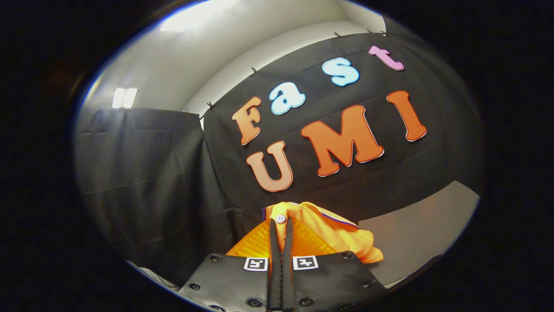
What's the z-distance of the black cloth wall seen at <173, 173> from the camera? Answer in cm. Return JSON.
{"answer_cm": 80.1}
I'd like to know the distance between the black cloth wall seen at <173, 173> and the point at <249, 118>. Answer in cm. Return JSON.
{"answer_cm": 74.9}
What is the Euclidean distance between the point at <233, 128> and the point at <202, 105>? Answer in cm. Return JSON.
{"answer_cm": 139.6}
Is the point at <249, 118> nearer to the point the photo was taken from than the point at <340, 85>? Return JSON.
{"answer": false}
